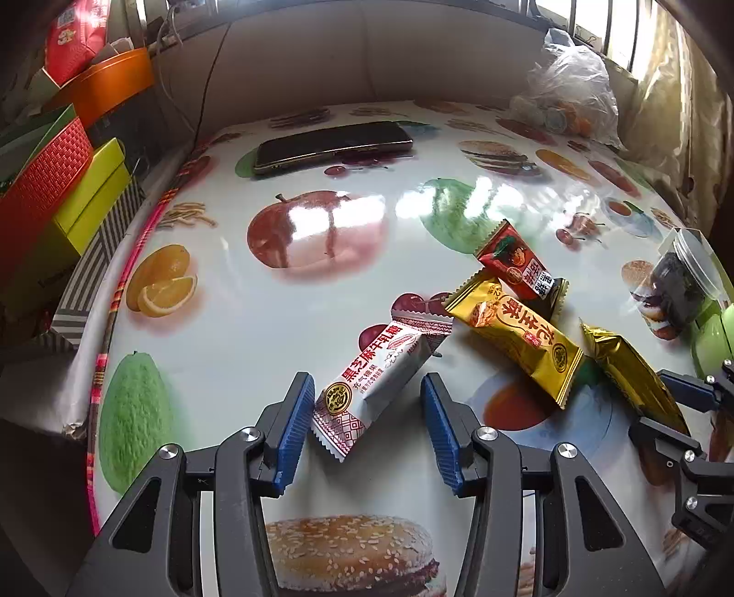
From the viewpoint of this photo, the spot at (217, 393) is 12.6 cm away.
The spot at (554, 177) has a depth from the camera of 23.5 cm.
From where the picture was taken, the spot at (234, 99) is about 32.1 cm away.
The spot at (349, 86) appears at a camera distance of 36.0 cm.
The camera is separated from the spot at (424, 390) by 11.4 cm.
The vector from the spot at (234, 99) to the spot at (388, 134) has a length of 28.2 cm.
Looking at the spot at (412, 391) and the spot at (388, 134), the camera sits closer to the spot at (412, 391).
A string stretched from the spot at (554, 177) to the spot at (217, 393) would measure 35.8 cm.
